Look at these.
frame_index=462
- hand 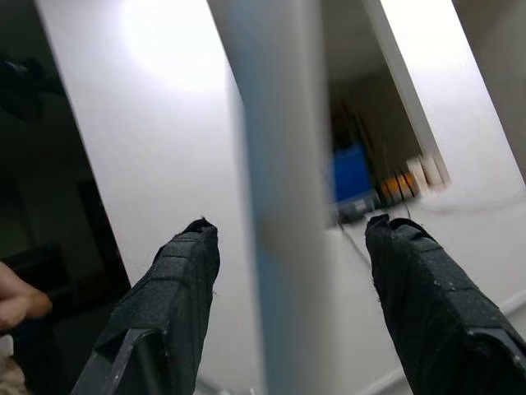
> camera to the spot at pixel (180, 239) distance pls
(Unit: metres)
Approximately 0.087 m.
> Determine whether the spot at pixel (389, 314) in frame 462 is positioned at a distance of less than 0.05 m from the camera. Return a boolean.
False
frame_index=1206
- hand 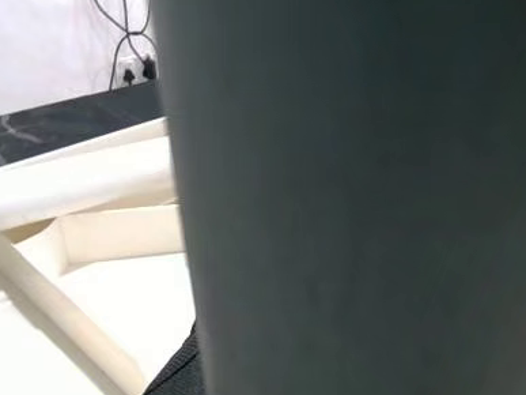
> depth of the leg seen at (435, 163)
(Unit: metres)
Approximately 0.044 m.
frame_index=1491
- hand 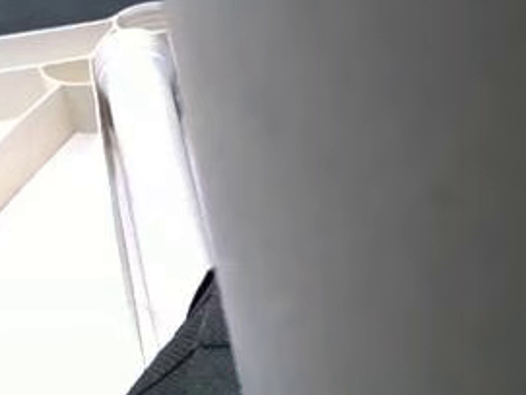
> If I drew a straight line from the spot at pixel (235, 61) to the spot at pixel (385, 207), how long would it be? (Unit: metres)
Approximately 0.013 m.
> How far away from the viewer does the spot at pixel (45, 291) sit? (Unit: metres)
Approximately 0.368 m.
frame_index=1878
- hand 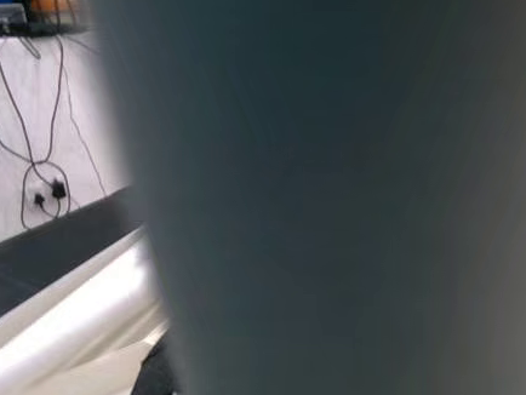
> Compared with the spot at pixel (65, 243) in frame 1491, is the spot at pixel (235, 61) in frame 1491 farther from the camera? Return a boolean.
False
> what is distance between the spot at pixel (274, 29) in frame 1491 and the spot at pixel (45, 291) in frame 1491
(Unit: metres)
Approximately 0.339 m.
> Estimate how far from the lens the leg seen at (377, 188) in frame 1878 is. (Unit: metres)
Approximately 0.048 m.
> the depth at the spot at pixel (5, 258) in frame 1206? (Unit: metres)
Approximately 0.297 m.
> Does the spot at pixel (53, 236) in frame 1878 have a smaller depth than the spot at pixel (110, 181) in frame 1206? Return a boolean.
False
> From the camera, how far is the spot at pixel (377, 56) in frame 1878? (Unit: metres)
Approximately 0.044 m.
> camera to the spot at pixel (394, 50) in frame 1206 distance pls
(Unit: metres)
Approximately 0.042 m.
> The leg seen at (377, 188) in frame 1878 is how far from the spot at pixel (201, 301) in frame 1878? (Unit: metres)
Approximately 0.026 m.
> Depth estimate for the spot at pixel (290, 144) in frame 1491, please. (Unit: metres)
Approximately 0.049 m.
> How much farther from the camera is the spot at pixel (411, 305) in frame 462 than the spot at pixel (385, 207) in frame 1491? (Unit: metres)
0.027 m.
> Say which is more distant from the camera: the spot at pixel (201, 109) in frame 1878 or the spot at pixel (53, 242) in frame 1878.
The spot at pixel (53, 242) in frame 1878.
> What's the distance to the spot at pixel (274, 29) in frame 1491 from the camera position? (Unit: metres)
Approximately 0.046 m.
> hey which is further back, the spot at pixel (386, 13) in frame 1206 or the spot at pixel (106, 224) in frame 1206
The spot at pixel (106, 224) in frame 1206.
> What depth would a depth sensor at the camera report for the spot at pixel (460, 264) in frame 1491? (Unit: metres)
Approximately 0.047 m.
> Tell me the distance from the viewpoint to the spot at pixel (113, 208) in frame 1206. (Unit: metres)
Approximately 0.337 m.
